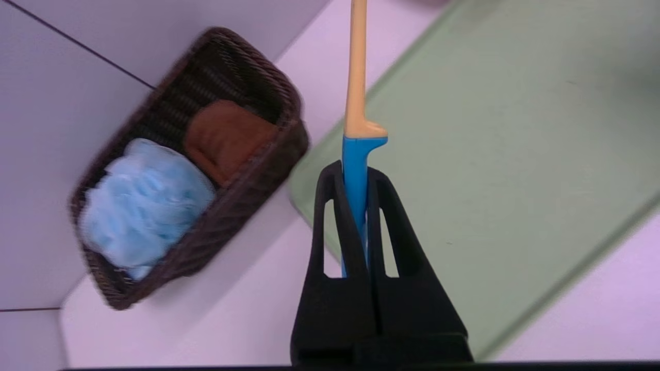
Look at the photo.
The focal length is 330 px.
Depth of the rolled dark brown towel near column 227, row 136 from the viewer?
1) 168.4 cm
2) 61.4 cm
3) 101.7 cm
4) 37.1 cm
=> 4
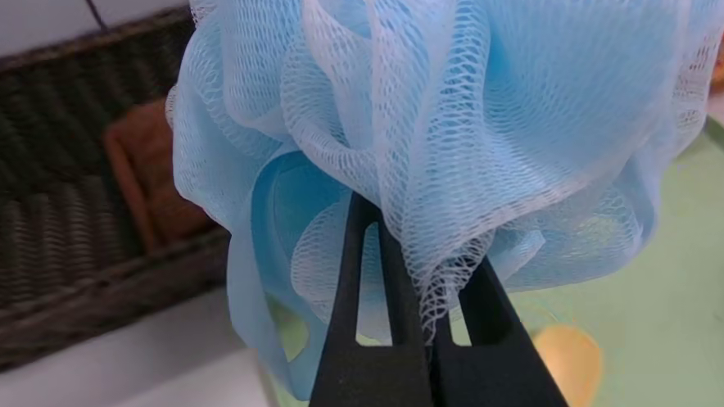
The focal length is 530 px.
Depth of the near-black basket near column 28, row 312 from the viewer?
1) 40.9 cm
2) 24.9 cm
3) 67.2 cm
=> 2
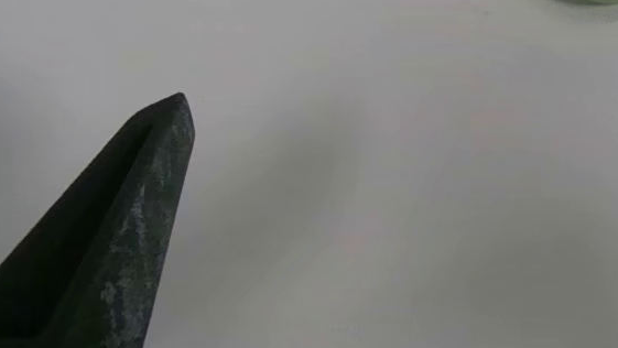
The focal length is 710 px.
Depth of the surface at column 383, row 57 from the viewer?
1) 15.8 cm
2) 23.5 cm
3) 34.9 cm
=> 2
